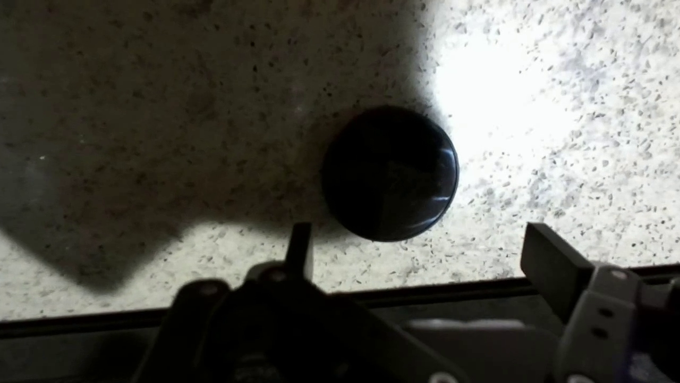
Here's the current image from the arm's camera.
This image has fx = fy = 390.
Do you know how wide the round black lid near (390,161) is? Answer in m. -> Around 0.075 meters.
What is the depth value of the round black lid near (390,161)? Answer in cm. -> Around 21.3 centimeters.
